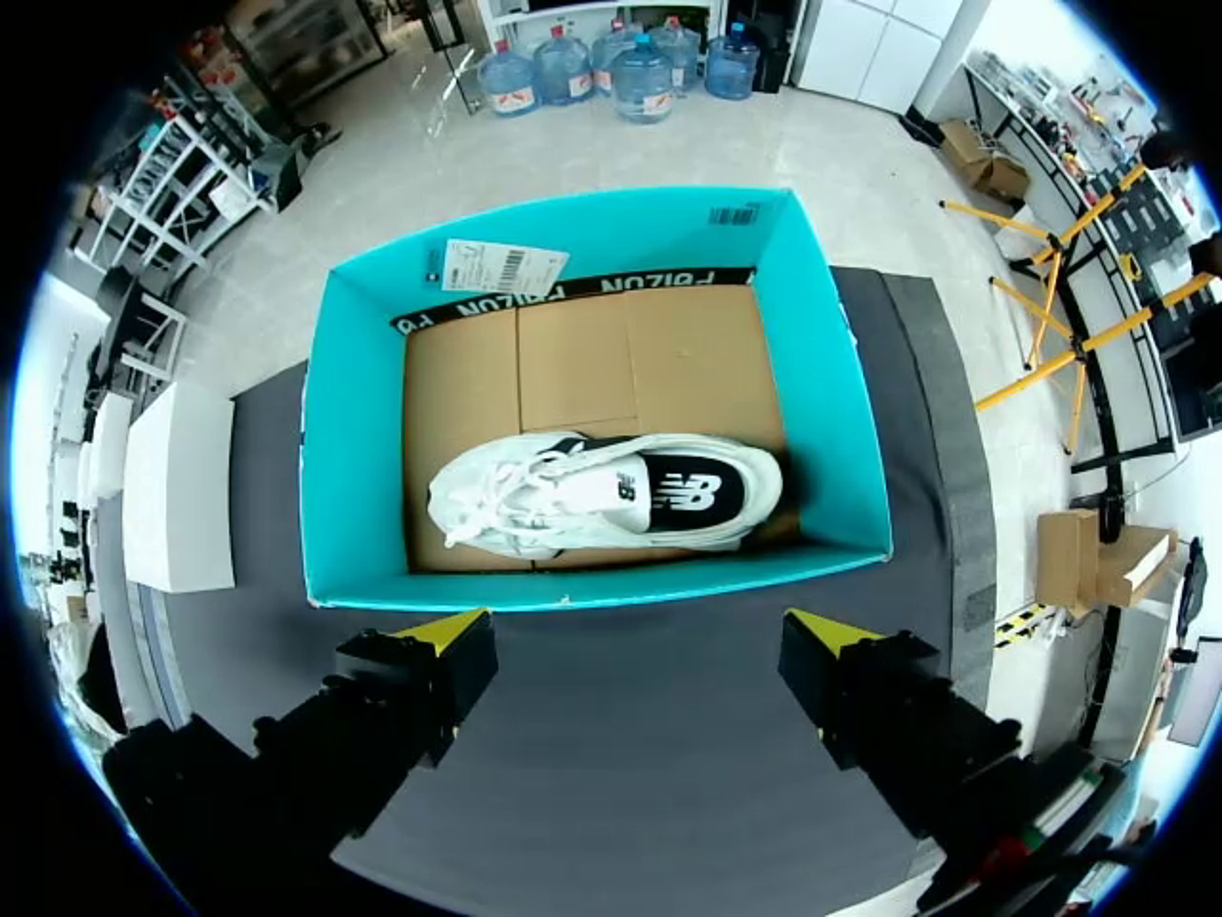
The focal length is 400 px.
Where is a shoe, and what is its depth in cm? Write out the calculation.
Location: (531, 495)
Edge pixels: (605, 440), (605, 547)
Apparent span = 547 - 440 = 107 px
Actual span ≈ 7.7 cm
Distance = focal length · actual span / apparent span = 400 · 7.7 / 107 = 28.8 cm
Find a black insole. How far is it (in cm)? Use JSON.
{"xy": [697, 491], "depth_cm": 31.8}
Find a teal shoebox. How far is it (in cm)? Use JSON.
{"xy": [646, 237], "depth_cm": 30.5}
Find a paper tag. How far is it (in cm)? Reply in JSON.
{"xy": [478, 266], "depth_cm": 30.5}
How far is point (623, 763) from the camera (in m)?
0.334
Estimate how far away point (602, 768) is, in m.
0.333
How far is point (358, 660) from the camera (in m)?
0.060
